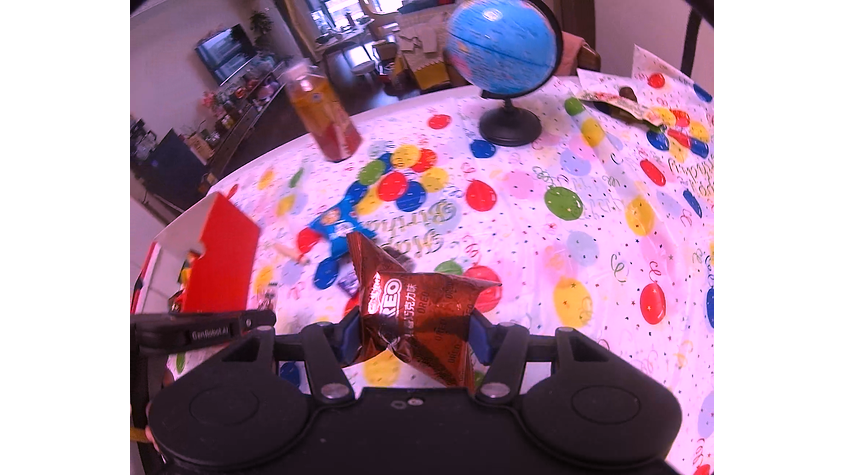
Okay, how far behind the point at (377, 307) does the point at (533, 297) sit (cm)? Roughly 10.5 cm
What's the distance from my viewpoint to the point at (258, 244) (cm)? Roughly 38.7 cm
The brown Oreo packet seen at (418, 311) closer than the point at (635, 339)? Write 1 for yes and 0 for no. 1
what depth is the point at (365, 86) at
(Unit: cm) Roughly 234.8 cm
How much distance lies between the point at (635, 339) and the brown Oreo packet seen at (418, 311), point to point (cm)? Roughly 21.3 cm
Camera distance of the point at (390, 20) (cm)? Roughly 305.2 cm
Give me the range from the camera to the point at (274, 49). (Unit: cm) Roughly 295.0 cm
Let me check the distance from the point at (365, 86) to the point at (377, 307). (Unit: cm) Roughly 281.1 cm
